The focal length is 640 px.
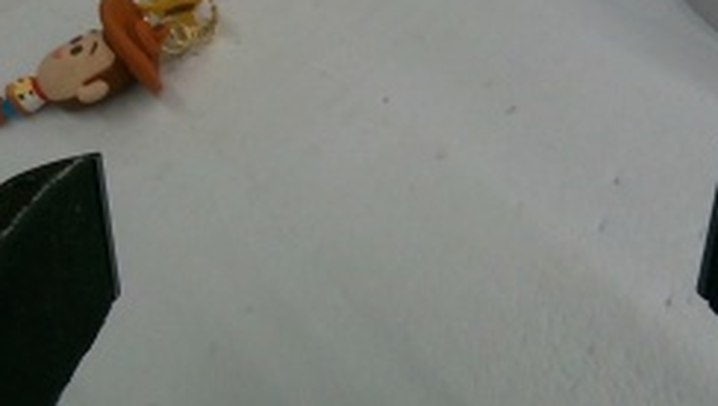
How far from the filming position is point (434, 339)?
6.95 inches

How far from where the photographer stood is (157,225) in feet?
0.663

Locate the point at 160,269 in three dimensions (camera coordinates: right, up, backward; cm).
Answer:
(-6.0, -2.0, -19.3)

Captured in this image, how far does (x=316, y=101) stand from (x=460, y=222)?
0.232ft

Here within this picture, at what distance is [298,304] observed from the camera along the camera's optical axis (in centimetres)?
18.4

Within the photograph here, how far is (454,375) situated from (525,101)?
0.336 feet

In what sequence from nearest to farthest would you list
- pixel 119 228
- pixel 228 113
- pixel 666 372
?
pixel 666 372 → pixel 119 228 → pixel 228 113

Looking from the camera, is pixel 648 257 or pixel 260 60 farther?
pixel 260 60

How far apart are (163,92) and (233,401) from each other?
12.1 cm

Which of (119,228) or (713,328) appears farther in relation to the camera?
(119,228)

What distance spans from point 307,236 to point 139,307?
53mm

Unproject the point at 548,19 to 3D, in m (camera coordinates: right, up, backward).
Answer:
(0.075, 0.073, -0.250)

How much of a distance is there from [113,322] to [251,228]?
0.048 meters

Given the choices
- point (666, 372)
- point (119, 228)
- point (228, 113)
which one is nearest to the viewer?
point (666, 372)

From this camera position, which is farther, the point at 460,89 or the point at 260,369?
the point at 460,89

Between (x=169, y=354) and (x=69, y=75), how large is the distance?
0.107 m

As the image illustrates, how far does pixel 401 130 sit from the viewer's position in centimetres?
21.9

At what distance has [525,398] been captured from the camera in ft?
0.546

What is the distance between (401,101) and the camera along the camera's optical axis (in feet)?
0.746

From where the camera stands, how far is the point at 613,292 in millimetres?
182

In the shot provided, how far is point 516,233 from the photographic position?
19.4cm

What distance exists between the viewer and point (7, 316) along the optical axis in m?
0.067

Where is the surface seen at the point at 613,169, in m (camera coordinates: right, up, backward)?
(0.081, 0.011, -0.206)
